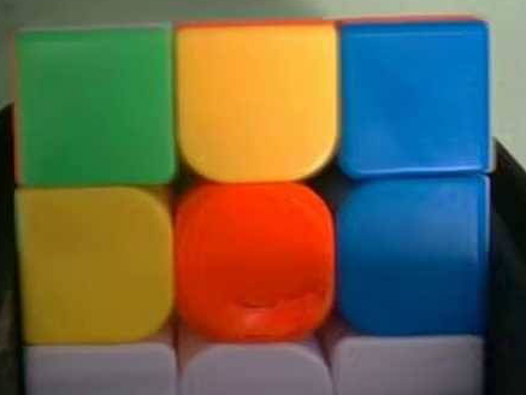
To pick up the cube, how wide is it across? Give it in centimetres. Answer in JSON. -> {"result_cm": 1.8}
How far away does the cube sit from the point where this was shot? Give it in centimetres. Answer in JSON. -> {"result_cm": 8.8}
